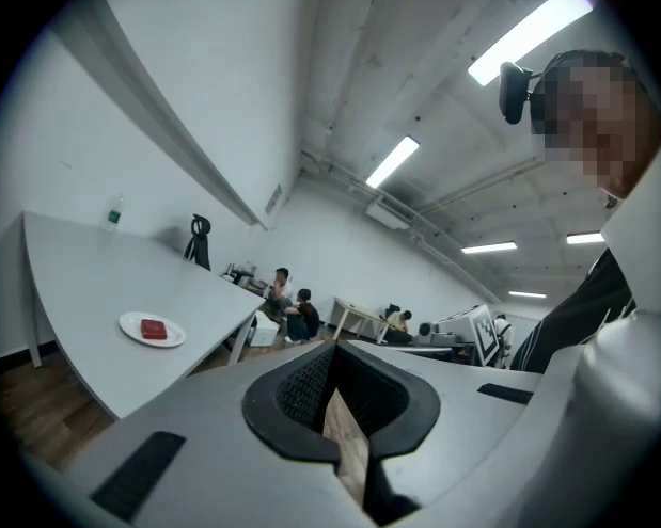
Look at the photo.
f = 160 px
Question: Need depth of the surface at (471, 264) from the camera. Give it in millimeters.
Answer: Maybe 4112 mm.

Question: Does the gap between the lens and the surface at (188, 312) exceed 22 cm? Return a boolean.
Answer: True

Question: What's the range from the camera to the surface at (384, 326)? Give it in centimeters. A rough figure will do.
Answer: 296 cm.

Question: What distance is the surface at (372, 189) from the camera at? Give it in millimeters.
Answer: The surface at (372, 189) sits about 3318 mm away.

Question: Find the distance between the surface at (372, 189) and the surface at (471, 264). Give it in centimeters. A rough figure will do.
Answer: 394 cm or so.

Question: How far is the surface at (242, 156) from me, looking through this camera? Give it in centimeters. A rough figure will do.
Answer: It's about 130 cm away.

